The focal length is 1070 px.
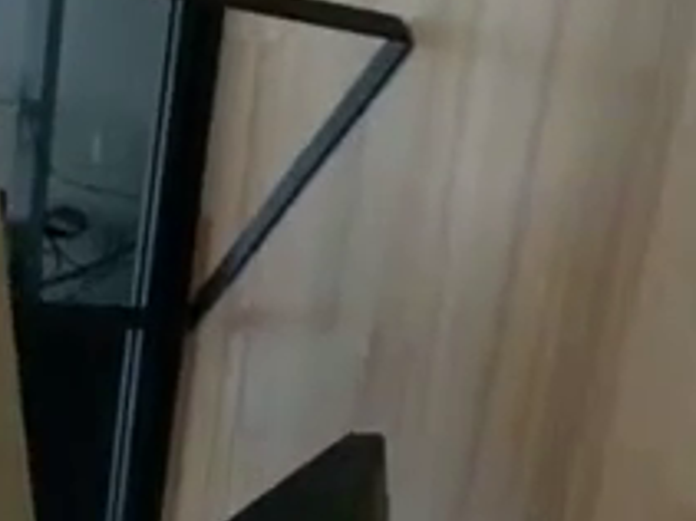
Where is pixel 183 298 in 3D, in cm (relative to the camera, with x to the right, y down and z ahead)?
(-7.3, 1.8, 49.5)

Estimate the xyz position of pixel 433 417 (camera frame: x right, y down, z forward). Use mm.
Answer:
(27, 49, 330)

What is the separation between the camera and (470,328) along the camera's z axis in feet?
1.042

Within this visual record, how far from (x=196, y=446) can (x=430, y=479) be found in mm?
180

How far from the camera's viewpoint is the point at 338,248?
0.386 meters

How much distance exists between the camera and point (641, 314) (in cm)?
25.8

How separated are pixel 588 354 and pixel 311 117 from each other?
0.562 ft

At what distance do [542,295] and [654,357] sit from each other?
4.4cm

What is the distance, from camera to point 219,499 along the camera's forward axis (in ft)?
1.513

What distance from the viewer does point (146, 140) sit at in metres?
0.490

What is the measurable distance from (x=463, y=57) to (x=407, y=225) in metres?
0.057

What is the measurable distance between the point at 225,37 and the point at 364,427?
198 mm

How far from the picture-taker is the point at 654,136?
258 millimetres

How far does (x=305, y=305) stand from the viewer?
1.330ft

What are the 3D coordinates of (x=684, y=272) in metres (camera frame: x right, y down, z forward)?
(0.080, 0.003, 0.247)

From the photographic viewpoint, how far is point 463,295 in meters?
0.322

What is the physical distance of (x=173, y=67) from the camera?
1.577 feet
